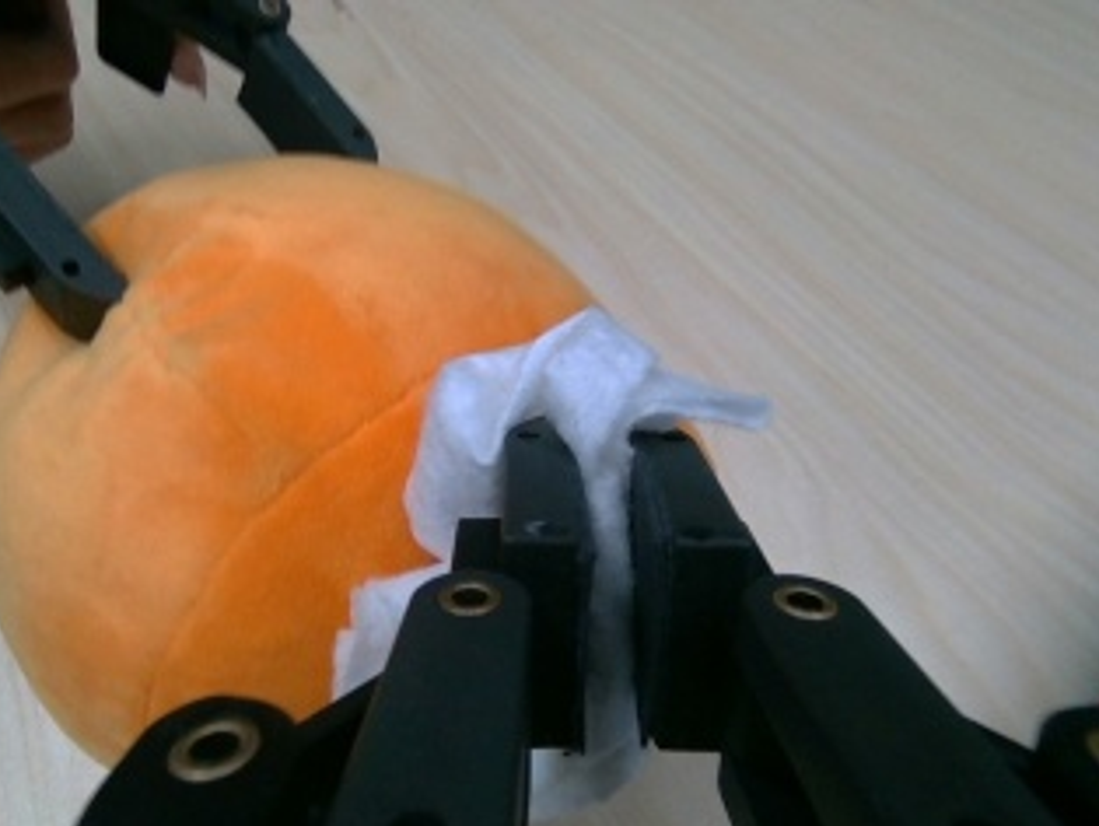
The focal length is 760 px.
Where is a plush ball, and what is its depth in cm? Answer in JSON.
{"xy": [194, 442], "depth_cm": 11.5}
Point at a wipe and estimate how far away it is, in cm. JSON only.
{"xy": [586, 379], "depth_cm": 9.3}
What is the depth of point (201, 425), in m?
0.12
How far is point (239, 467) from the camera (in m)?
0.11
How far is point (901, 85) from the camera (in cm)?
33.4
